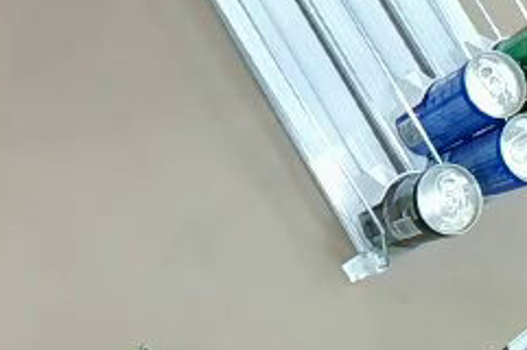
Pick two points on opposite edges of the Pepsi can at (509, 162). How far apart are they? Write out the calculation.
Actual size: about 4.6 cm
Endpoints: (493, 130), (522, 187)
Size in the image = sqrt((522 - 493)^2 + (187 - 130)^2) = 64 px
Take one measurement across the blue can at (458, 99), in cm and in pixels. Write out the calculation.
Actual size: about 4.8 cm
Endpoints: (444, 78), (479, 131)
Size in the image = sqrt((479 - 444)^2 + (131 - 78)^2) = 64 px
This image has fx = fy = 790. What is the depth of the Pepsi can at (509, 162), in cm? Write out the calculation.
Distance = focal length * actual size / size in the image = 790 * 4.6 / 64 = 56.8 cm
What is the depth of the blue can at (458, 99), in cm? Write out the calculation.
Distance = focal length * actual size / size in the image = 790 * 4.8 / 64 = 59.2 cm
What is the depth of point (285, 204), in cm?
65.2
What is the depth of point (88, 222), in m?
0.600
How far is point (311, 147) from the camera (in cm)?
66.3
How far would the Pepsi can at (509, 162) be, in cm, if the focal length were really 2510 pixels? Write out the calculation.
Distance = focal length * actual size / size in the image = 2510 * 4.6 / 64 = 180.4 cm
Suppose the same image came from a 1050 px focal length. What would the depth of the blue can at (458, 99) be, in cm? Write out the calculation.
Distance = focal length * actual size / size in the image = 1050 * 4.8 / 64 = 78.8 cm
